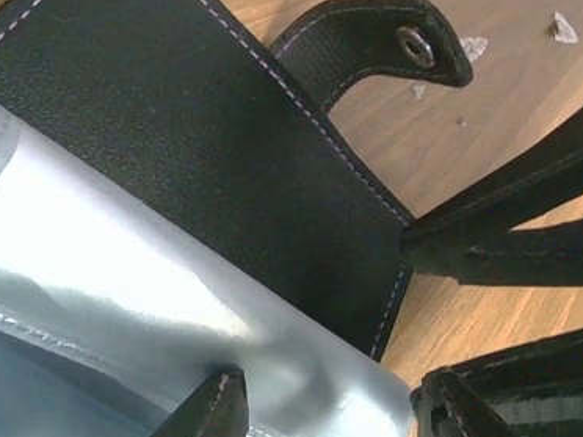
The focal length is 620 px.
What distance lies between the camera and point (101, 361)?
93 mm

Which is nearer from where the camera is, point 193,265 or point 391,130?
point 193,265

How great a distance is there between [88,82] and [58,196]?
3.3 cm

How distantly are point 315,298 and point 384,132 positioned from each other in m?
0.050

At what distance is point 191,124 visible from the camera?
12.3cm

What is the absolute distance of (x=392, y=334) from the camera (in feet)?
0.507

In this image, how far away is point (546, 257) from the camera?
0.440ft

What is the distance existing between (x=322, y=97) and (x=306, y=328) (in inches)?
2.30

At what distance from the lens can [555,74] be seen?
222mm

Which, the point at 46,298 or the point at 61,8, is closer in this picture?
the point at 46,298

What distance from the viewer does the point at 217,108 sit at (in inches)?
4.98

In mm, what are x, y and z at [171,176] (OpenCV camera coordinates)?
(-23, -8, 120)

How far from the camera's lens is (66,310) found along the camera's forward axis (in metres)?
0.087

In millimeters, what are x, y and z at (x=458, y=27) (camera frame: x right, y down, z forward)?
(52, -60, 187)

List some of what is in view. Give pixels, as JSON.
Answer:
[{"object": "clear sleeve", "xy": [143, 279]}]

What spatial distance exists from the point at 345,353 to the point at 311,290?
25 millimetres

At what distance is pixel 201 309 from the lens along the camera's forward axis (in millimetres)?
96

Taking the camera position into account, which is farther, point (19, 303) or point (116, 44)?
point (116, 44)
